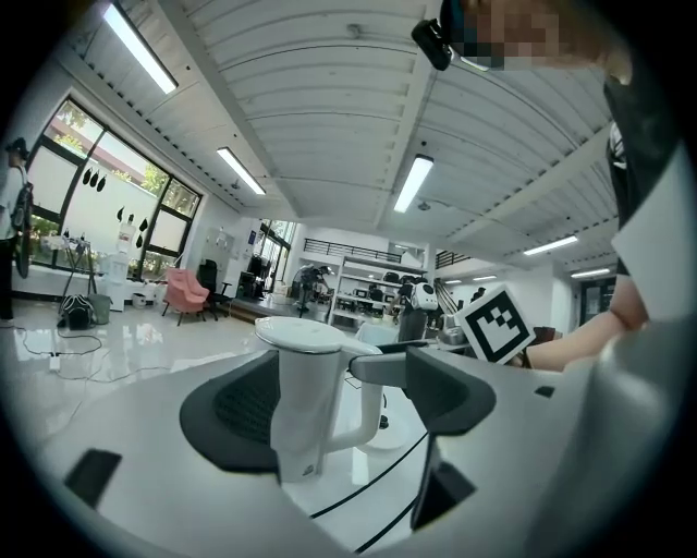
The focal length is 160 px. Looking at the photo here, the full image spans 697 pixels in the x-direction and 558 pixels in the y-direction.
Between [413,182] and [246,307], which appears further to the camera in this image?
[246,307]

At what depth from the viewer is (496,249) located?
11.479ft

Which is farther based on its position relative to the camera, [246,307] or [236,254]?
[236,254]

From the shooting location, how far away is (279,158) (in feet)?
7.039

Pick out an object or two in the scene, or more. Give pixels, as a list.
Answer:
- kettle [310,398]

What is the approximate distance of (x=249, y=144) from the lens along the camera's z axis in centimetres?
165.4

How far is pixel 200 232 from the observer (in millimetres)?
2749

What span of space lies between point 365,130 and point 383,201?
4.139ft

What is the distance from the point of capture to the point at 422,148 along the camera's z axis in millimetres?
1570

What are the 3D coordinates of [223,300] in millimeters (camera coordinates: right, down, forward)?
(-2609, 553, 3002)

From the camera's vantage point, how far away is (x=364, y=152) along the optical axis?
1830 millimetres

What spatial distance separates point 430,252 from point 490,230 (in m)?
1.464

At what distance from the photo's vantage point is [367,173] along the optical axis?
2241 mm

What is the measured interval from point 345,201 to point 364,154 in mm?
1307

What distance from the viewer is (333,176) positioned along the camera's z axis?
2437mm

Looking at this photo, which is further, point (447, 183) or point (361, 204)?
point (361, 204)

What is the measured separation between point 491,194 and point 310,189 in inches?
121.93

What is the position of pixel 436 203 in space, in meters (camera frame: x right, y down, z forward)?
(1.578, -1.254, 2.551)
